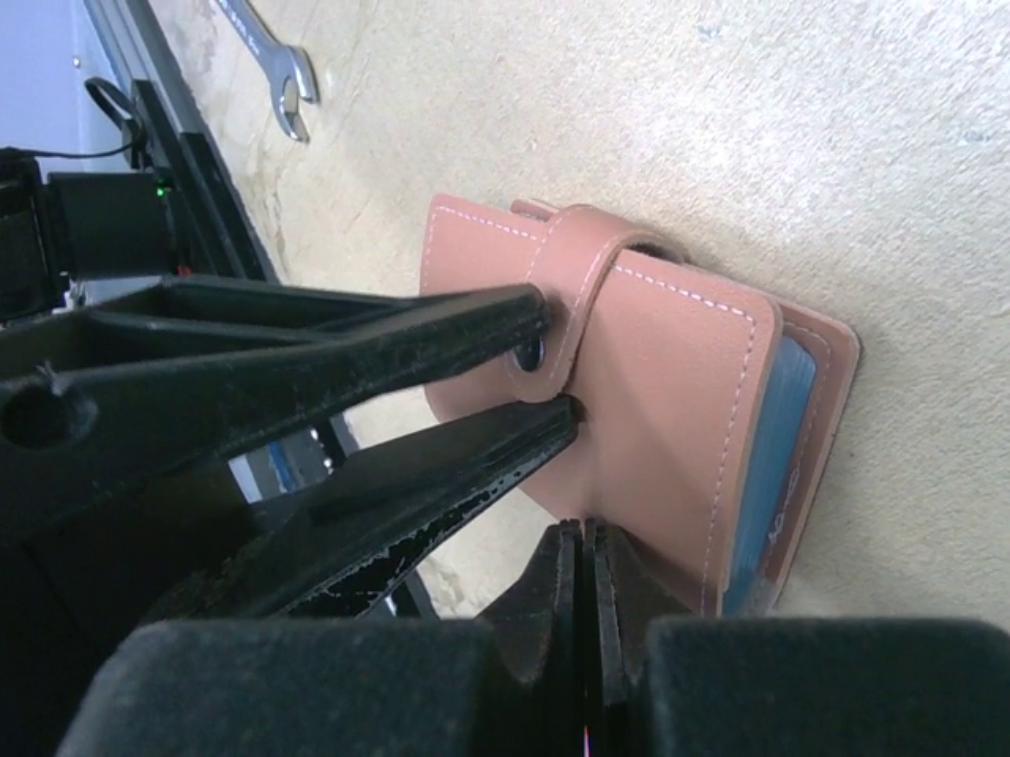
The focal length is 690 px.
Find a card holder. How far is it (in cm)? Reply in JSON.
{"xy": [662, 343], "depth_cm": 12.6}
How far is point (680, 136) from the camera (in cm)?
14.5
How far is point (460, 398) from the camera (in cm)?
17.6
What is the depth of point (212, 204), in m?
0.391
